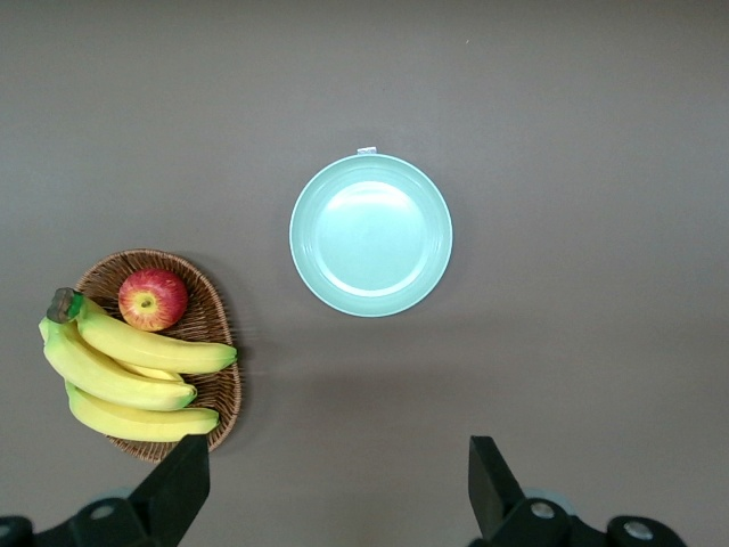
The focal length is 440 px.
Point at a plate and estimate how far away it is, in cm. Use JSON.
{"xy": [370, 233], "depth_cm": 54.9}
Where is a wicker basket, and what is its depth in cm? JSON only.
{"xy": [203, 324], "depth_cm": 56.1}
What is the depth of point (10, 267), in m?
0.574
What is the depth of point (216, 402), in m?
0.569
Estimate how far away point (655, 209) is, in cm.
54.2
